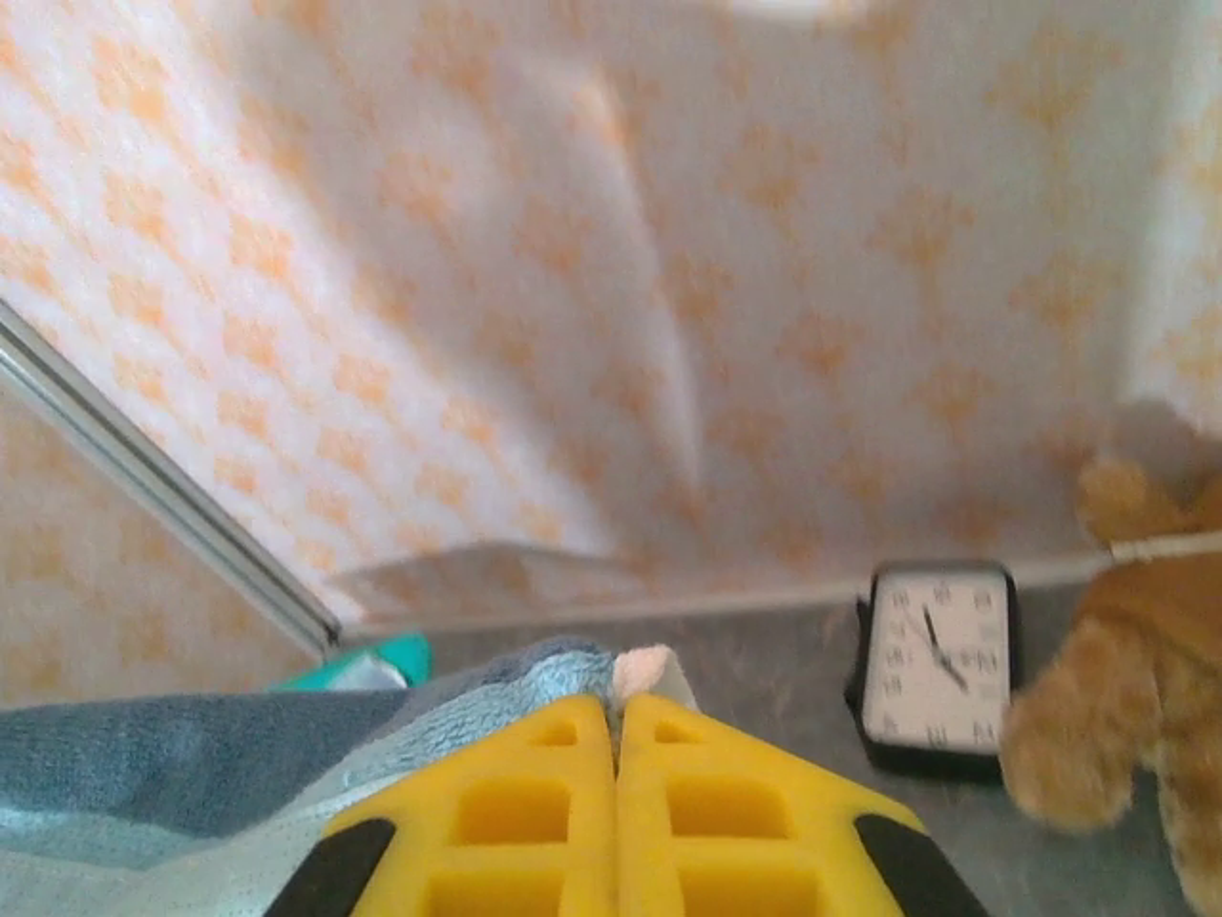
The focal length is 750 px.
Answer farther or closer: relative to the camera, which way must the teddy bear move to reach the teal basket at (401, 663)? farther
Which way along the image's horizontal axis does the clock need to go to meet the teddy bear? Reply with left or right. right
in this photo, which way does the teal basket at (401, 663) have to slide to end up at the clock: right or left? right
